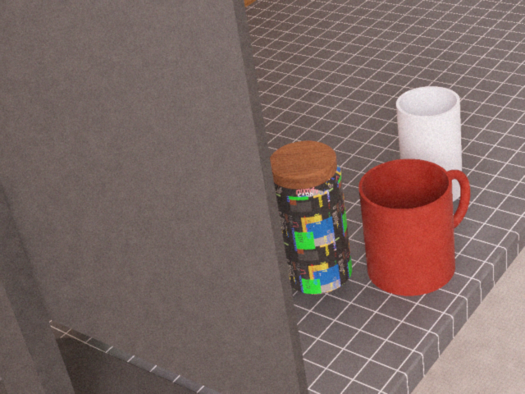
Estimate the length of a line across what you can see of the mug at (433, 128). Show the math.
Physical span: about 6.4 cm
Edge pixels: (398, 129), (460, 128)
Span in the image = sqrt((460 - 398)^2 + (129 - 128)^2) = 62 px
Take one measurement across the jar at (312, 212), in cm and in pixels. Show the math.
Physical span: about 14.9 cm
Edge pixels: (301, 141), (326, 292)
Span in the image = sqrt((326 - 301)^2 + (292 - 141)^2) = 153 px
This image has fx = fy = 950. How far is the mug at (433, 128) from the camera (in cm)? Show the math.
Distance from the camera = focal length * physical span / span in the image = 950 * 6.4 / 62 = 98.1 cm
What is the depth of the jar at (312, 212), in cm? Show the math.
Distance from the camera = focal length * physical span / span in the image = 950 * 14.9 / 153 = 92.5 cm
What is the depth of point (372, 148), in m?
1.134
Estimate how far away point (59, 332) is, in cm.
93.9
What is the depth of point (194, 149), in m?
0.506
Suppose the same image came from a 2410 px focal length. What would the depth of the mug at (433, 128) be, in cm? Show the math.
Distance from the camera = focal length * physical span / span in the image = 2410 * 6.4 / 62 = 248.8 cm
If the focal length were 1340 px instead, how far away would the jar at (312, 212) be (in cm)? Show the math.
Distance from the camera = focal length * physical span / span in the image = 1340 * 14.9 / 153 = 130.5 cm
